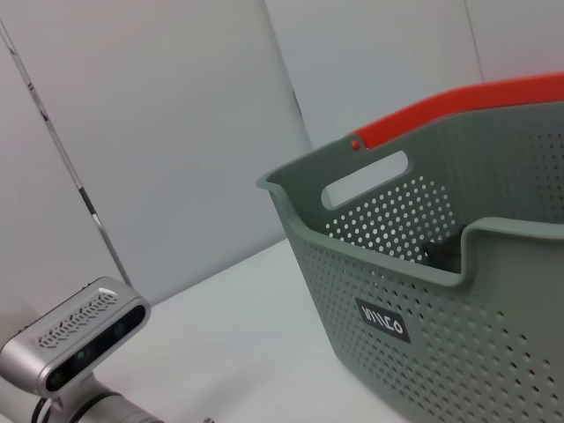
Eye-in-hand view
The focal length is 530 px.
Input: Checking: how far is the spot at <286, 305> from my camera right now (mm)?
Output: ~685 mm
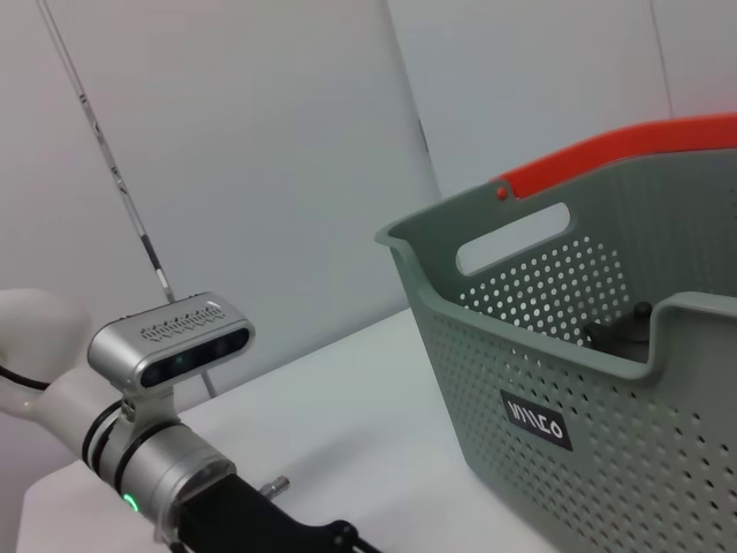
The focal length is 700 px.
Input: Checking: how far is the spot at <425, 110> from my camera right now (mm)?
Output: ~883 mm
